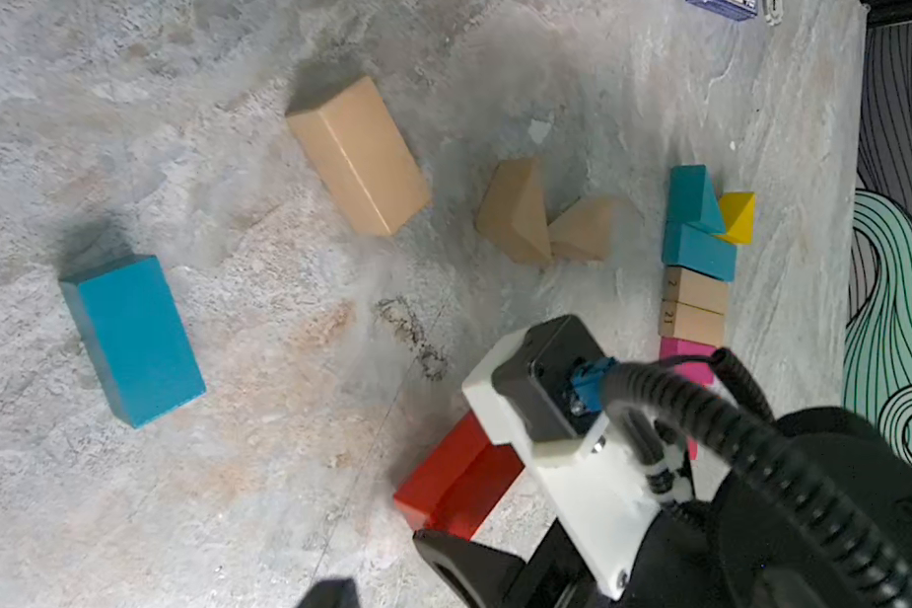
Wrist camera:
Question: What's the minimum gripper opening that fits around the tan block located at column 363, row 163? Roughly is fine.
Answer: ~0.04m

Question: What's your best estimate of how long the small teal block located at column 120, row 299 is? Roughly is fine.
Answer: ~0.05m

Question: Please tell me the depth of the tan block located at column 363, row 163 as seen from the camera. Roughly is fine.
Answer: ~0.28m

Question: How far is the tan block located at column 363, row 163 located from the small teal block located at column 120, row 299? Roughly is fine.
Answer: ~0.10m

Question: Of the red block located at column 461, row 480 and the small teal block located at column 120, row 299, which is a longer way from the camera?
Answer: the red block

